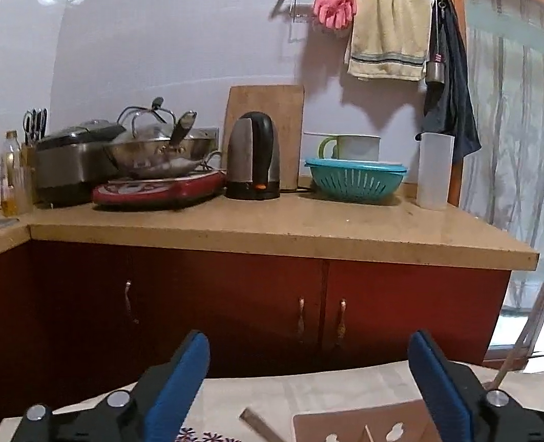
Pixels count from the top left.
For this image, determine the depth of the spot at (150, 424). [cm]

6.5 cm.

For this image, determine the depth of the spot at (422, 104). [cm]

93.6 cm.

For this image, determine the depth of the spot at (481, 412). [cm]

5.8 cm.

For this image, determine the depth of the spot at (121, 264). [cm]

59.4 cm.

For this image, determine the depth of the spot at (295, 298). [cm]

54.7 cm.

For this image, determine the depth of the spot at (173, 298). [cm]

58.9 cm.

